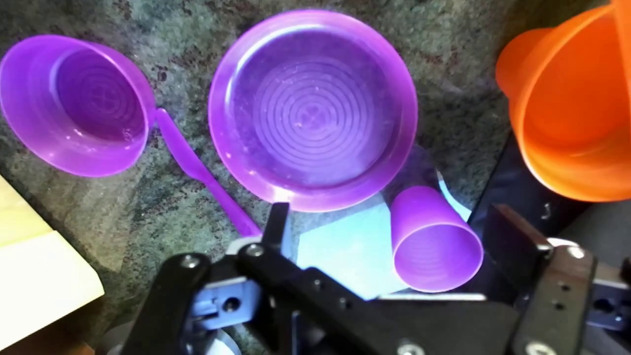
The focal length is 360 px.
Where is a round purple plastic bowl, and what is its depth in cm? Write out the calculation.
Position in the image: (314, 106)
Opposite edges: (213, 77), (412, 142)
Span in the image = √((412 - 213)² + (142 - 77)²) = 209 px
Physical span ≈ 18.3 cm
Distance = focal length · physical span / span in the image = 360 · 18.3 / 209 = 31.5 cm
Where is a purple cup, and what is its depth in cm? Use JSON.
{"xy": [437, 244], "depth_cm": 36.7}
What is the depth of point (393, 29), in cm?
30.4
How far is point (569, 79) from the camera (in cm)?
23.4
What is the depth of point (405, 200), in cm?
34.8
